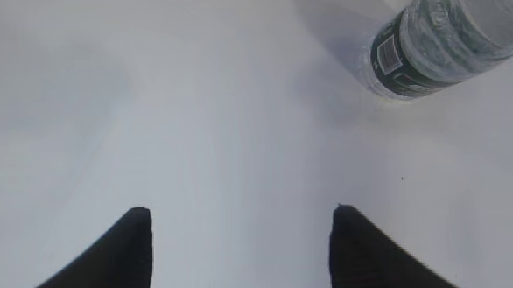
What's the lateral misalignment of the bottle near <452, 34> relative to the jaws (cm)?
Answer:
11.1 centimetres to the right
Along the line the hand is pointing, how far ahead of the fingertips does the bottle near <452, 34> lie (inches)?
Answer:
5.0 inches
